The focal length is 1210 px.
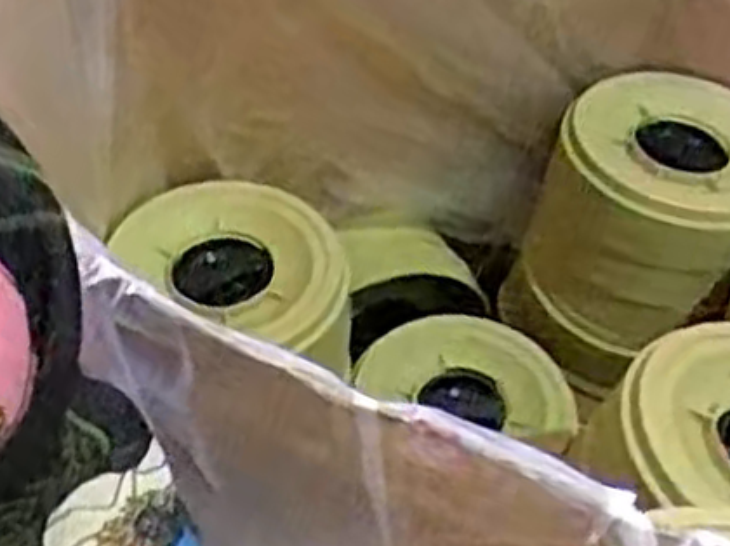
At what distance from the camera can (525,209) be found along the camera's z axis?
0.922m

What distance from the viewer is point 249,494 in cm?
34.3

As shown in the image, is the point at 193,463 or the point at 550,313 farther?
the point at 550,313

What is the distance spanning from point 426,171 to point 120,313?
1.941 ft

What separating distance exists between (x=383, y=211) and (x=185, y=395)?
2.008ft

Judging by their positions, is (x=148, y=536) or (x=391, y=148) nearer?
(x=148, y=536)

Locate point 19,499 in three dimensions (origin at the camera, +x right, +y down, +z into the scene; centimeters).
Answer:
(-8.3, 5.5, 28.9)

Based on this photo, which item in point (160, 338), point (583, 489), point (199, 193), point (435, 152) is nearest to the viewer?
point (583, 489)

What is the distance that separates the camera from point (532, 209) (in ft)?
2.988

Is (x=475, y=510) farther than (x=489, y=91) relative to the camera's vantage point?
No

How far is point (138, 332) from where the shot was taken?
13.05 inches

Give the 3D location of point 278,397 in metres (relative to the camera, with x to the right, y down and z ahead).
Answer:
(-0.023, 0.033, 0.318)

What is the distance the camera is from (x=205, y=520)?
1.156 ft

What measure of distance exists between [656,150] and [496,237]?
0.158 m

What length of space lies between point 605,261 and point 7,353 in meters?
0.657

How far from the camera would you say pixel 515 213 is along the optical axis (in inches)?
36.55

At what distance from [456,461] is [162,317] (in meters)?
0.088

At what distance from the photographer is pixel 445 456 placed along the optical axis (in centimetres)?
30.2

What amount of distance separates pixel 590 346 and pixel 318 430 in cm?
64.7

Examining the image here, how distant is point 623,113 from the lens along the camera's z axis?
865 millimetres

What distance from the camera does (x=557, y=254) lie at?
0.918 m

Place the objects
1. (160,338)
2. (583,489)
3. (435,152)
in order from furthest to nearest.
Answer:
1. (435,152)
2. (160,338)
3. (583,489)

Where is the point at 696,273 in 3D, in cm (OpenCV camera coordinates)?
(22.7, 0.1, 85.0)
